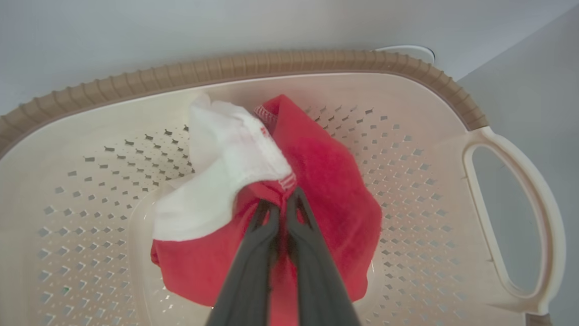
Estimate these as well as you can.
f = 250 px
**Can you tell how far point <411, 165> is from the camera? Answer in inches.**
6.9 inches

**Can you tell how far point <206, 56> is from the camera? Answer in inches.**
4.9 inches

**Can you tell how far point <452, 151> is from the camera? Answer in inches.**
5.9 inches

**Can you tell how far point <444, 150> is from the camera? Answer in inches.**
6.1 inches

